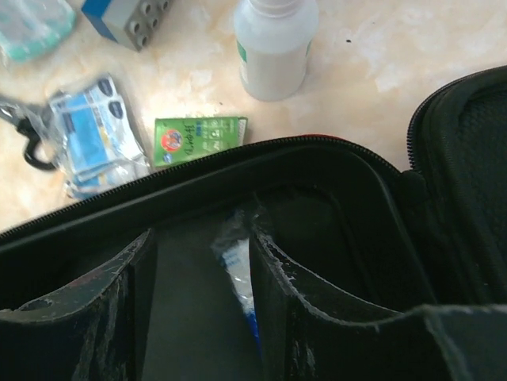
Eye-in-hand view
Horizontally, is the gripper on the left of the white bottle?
Yes.
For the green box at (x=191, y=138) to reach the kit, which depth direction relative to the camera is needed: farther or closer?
closer
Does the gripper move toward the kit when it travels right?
Yes.
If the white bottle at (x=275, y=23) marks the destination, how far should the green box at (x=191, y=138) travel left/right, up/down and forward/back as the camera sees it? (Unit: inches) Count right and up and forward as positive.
(1.8, 1.9, -2.4)
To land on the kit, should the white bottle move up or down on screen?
down
